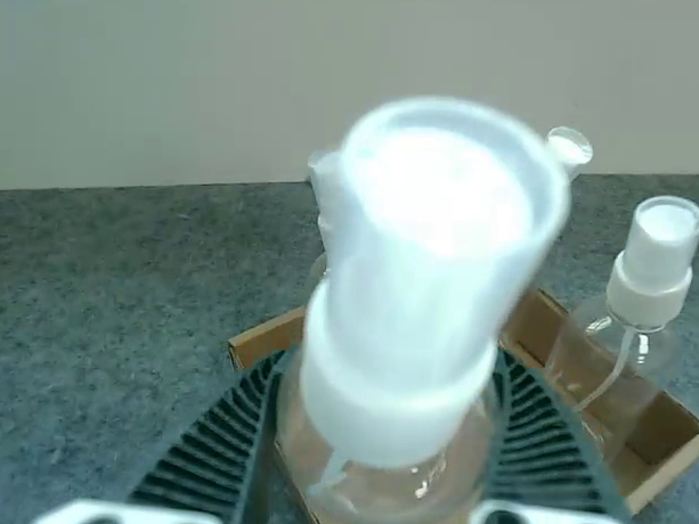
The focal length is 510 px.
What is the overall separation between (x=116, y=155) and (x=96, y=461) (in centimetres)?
23.4

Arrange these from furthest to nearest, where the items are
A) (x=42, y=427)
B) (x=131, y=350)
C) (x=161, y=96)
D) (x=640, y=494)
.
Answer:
1. (x=161, y=96)
2. (x=131, y=350)
3. (x=42, y=427)
4. (x=640, y=494)

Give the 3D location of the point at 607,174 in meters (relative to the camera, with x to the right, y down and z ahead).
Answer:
(0.210, -0.071, 0.418)

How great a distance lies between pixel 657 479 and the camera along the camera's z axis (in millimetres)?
197

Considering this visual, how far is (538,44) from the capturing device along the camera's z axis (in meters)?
0.35

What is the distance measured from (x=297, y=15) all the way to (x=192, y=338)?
0.21m

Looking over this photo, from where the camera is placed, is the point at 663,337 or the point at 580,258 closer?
the point at 663,337

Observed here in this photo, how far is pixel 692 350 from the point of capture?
29.0 cm

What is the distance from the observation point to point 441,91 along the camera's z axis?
0.37 metres

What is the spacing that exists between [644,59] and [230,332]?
334 millimetres

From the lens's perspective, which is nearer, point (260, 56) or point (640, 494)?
point (640, 494)

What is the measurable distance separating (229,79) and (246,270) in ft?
0.44

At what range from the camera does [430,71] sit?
356 millimetres

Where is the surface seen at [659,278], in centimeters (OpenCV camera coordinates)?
(9.5, 0.5, 15.6)

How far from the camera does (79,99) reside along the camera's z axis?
361mm

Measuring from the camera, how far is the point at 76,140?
0.38 metres

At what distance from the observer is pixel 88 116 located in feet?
1.21

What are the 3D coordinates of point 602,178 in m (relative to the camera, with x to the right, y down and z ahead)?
(0.204, -0.068, 0.413)

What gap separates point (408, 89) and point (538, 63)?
0.297 ft

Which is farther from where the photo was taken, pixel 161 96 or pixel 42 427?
pixel 161 96

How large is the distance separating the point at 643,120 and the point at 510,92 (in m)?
0.11

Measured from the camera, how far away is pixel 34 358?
0.29 meters

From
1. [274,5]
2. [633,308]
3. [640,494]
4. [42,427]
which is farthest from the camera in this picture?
[274,5]
